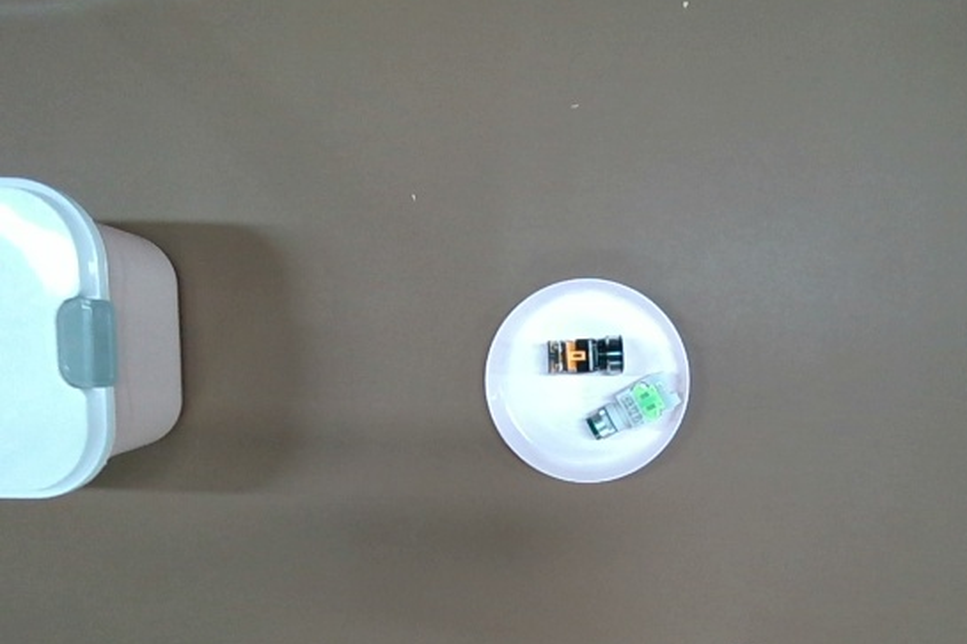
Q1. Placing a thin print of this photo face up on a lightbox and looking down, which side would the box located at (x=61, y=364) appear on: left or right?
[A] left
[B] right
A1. [A]

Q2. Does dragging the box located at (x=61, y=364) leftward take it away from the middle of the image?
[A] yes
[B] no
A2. [A]

